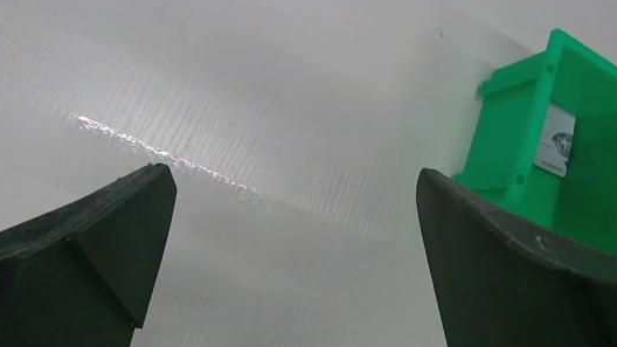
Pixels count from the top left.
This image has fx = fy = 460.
Input: Suppose the gripper grabbed at its current spot and missed the card at (555,143); from the camera's view, was the miss to the right or left of the card at (555,143)?
A) left B) right
Output: A
Input: Assuming grippers parked at each side edge of the image and the closer one picks things up, will the right gripper pick up the card at (555,143)?
A) no B) yes
Output: B
